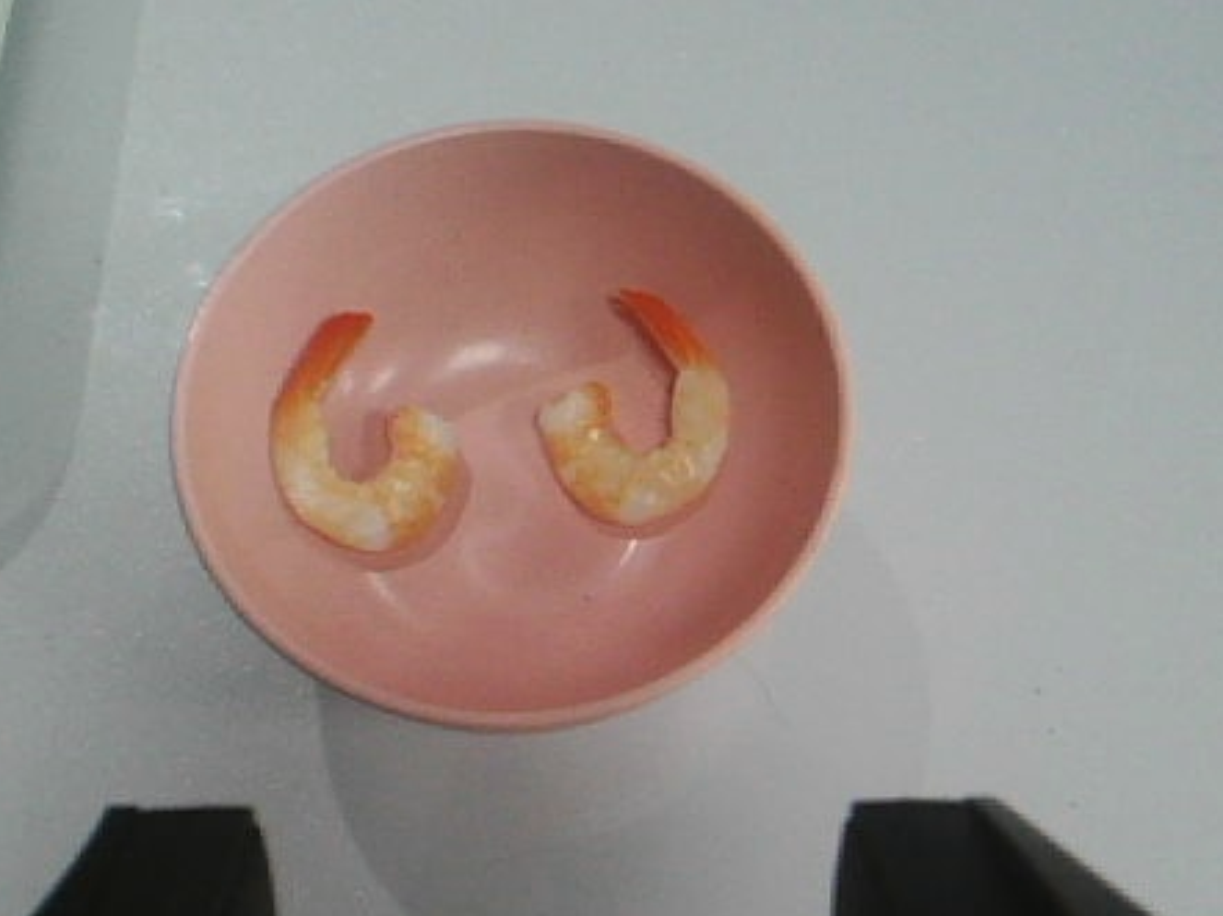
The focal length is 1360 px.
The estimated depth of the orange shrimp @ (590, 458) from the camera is 12.5 inches.
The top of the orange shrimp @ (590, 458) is 0.9 inches above the work surface.
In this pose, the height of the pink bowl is 2.3 inches.
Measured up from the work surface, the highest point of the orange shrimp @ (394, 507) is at 1.1 inches.
